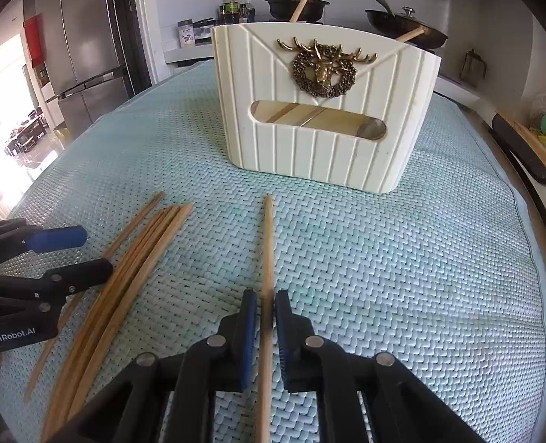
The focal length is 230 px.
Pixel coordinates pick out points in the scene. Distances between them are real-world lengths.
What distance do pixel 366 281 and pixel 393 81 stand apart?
12.9 centimetres

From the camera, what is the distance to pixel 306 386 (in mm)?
63

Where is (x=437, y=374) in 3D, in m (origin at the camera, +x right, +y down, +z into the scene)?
(0.103, 0.091, 0.090)

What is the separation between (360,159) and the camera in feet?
0.533

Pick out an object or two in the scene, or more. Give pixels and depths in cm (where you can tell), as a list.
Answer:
- fridge [88,51]
- pan [408,25]
- single chopstick [268,246]: 14.6 cm
- group [126,276]: 13.1 cm

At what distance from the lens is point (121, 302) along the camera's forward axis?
0.117 meters

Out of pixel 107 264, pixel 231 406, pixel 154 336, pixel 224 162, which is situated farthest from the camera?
pixel 224 162

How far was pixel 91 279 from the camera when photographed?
0.375ft

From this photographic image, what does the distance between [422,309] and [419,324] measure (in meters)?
0.011

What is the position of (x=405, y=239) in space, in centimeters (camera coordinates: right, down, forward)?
(10.1, 1.2, 15.5)

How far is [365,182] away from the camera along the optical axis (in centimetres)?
17.7

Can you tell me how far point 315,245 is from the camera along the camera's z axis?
15.2 centimetres

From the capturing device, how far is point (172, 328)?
11.3cm

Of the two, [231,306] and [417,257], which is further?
[417,257]

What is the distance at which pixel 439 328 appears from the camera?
0.110 metres

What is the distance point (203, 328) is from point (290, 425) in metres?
0.073

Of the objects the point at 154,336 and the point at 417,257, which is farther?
the point at 417,257

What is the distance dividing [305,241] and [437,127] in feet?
1.153
